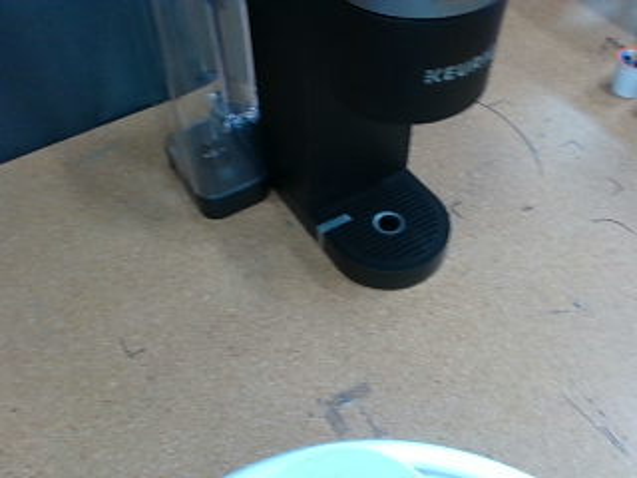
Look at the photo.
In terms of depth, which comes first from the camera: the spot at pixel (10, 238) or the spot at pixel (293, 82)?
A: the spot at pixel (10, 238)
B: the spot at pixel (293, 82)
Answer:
B
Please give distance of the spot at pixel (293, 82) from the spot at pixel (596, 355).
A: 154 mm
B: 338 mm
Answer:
B
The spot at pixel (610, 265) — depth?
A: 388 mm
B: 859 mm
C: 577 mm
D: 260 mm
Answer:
C
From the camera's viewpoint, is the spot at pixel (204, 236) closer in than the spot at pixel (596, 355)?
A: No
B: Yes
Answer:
A
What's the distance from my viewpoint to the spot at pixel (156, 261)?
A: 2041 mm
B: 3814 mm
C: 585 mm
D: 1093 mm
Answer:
C
